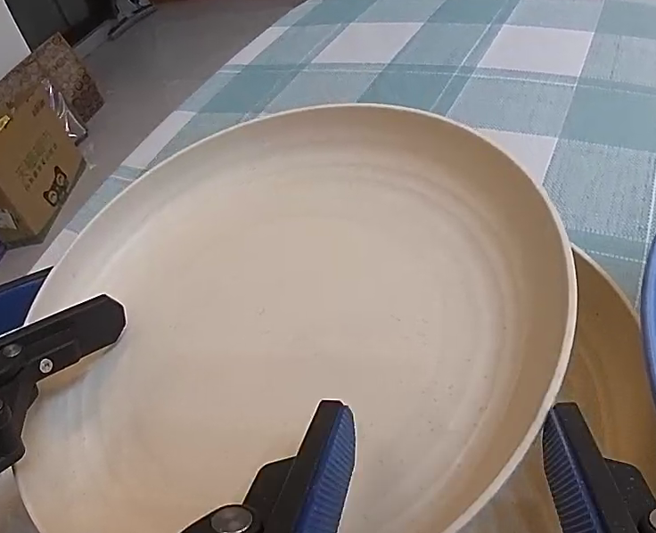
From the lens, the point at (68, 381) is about 18.8cm away.
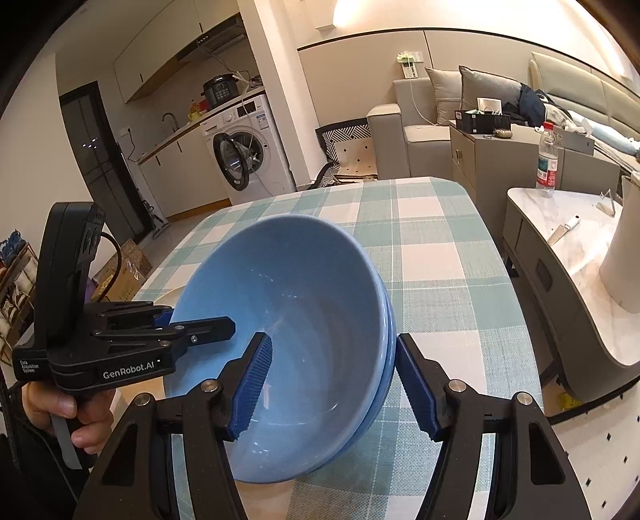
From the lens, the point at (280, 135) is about 147.7cm away.
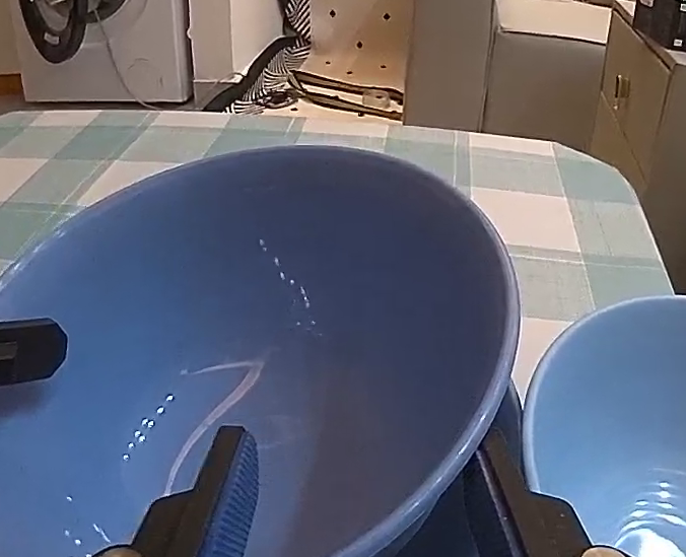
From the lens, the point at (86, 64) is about 170.5cm away.
